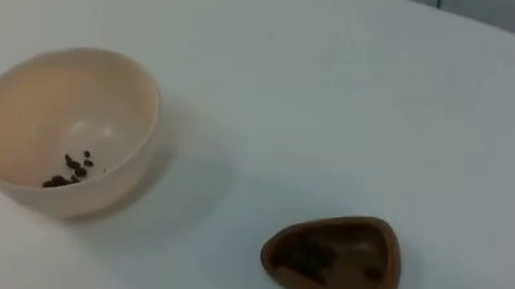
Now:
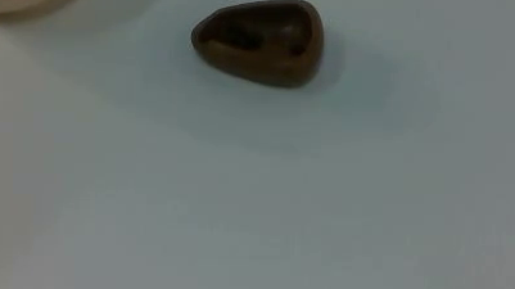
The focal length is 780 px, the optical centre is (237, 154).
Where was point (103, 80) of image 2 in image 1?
out of view
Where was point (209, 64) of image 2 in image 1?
[280, 285]
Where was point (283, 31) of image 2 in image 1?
[357, 249]
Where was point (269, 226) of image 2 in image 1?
out of view
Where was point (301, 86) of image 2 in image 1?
out of view
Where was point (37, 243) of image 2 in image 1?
out of view
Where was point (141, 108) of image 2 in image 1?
out of view
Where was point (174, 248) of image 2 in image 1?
out of view
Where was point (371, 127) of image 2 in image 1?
out of view
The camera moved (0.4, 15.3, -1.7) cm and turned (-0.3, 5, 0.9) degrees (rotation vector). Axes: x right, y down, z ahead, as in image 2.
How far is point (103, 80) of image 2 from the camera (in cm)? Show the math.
Match in image 1: out of view, so can't triangulate
Estimated depth ≈ 55.9 cm
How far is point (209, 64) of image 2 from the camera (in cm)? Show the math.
Match in image 1: (280, 285)
Lens distortion: small
With the camera's turn undone = (280, 285) rotated by (0.3, -5, -0.9) degrees = (214, 281)
Disparity in y = 281 - 64 = 217 px
Pixels from centre = 281 - 154 = 127 px
Depth = (focal length * move down - pixels from centre * move ahead) / disparity = (780 * 15.3 - 127 * (-1.7)) / 217 = (11934 - (-215.9)) / 217 = 12149.9 / 217 = 56.0 cm
